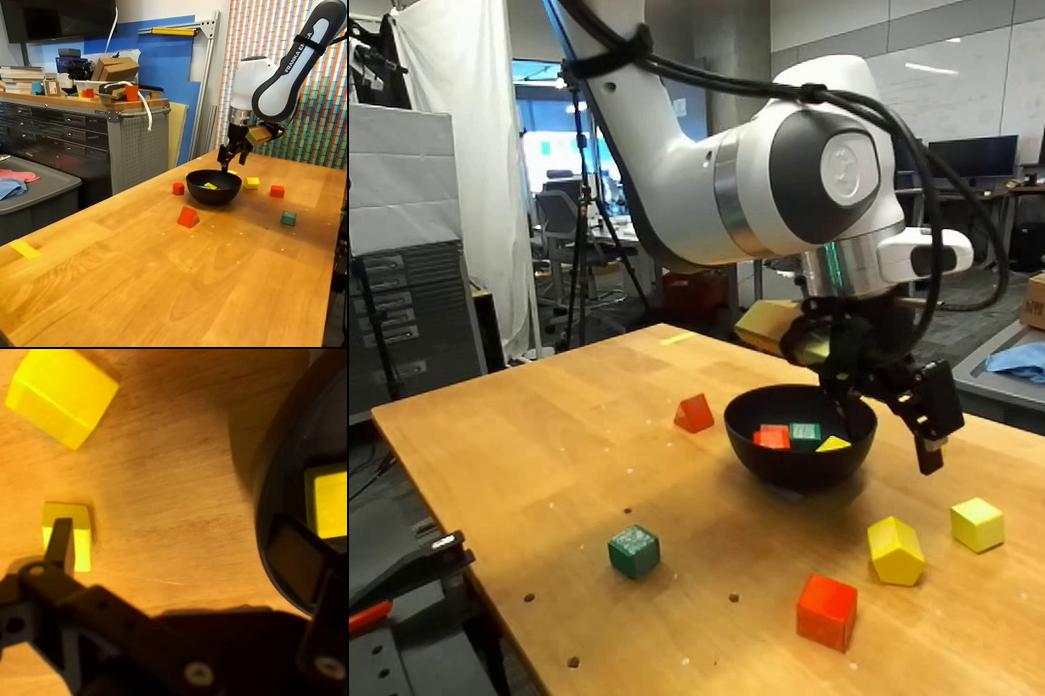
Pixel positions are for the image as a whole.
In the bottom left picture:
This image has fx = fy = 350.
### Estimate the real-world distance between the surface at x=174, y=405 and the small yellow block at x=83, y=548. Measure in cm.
Roughly 10.0 centimetres.

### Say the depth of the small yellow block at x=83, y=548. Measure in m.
Looks like 0.214 metres.

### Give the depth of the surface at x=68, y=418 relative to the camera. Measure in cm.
About 16.8 centimetres from the camera.

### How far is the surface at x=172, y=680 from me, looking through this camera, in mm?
Its depth is about 67 millimetres.

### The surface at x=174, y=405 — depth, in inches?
Roughly 7.7 inches from the viewpoint.

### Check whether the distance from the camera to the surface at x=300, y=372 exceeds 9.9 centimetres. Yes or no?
yes

